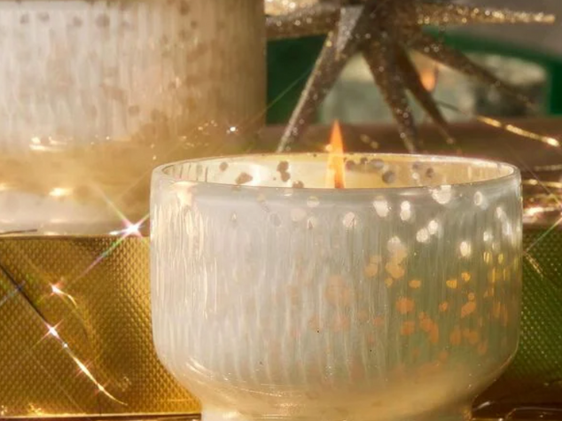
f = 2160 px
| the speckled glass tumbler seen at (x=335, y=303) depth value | 566 millimetres |
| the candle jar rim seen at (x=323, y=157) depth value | 647 millimetres |
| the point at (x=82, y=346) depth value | 653 millimetres |
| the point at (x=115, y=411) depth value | 659 millimetres |
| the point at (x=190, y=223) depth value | 580 millimetres |
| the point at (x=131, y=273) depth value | 649 millimetres |
